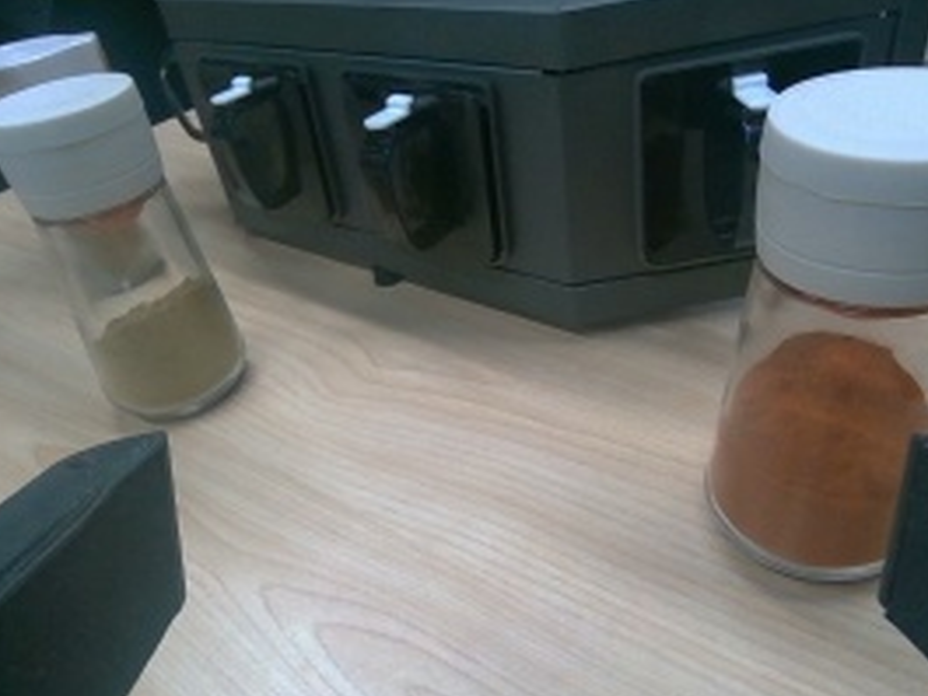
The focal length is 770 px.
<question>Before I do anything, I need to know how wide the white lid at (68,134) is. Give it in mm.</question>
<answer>Just about 56 mm.</answer>
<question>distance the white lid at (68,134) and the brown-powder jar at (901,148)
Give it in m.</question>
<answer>approx 0.269 m</answer>
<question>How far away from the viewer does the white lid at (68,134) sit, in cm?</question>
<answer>27.8 cm, roughly.</answer>
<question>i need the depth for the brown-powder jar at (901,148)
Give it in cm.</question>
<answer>16.7 cm from the camera.</answer>
